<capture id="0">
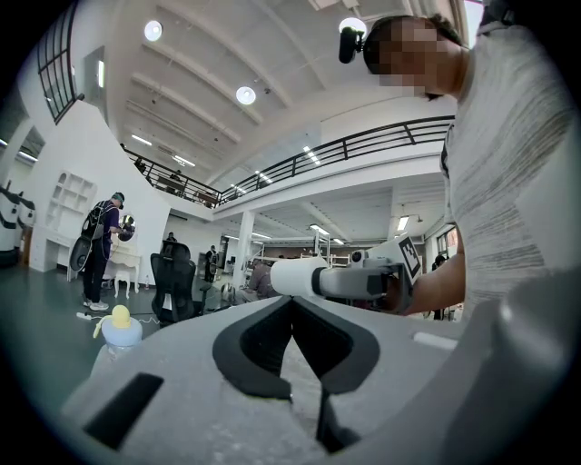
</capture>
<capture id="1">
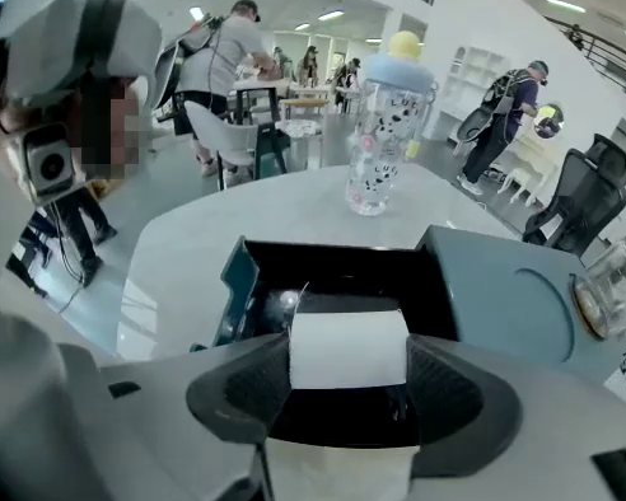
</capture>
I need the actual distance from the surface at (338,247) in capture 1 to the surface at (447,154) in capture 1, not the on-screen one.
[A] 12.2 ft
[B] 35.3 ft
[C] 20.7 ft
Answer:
[A]
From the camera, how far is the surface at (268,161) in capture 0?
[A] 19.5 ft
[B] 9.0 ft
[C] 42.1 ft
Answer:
[A]
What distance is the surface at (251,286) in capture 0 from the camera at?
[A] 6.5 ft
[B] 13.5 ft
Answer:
[A]
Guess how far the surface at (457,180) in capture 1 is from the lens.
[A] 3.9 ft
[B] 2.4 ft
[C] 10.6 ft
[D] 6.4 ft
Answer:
[D]
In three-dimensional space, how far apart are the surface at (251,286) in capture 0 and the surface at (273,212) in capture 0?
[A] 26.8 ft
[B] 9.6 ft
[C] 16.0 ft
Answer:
[B]
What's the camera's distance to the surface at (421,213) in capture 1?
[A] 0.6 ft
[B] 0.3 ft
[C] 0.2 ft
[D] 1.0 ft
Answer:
[D]
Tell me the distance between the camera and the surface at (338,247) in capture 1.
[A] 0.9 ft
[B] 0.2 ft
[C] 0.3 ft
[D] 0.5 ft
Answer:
[D]
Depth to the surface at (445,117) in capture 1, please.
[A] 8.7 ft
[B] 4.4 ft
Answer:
[A]
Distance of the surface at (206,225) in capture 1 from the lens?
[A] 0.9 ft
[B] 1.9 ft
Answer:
[A]
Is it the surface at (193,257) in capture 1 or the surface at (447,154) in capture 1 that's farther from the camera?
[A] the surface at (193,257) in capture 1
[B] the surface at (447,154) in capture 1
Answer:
[B]
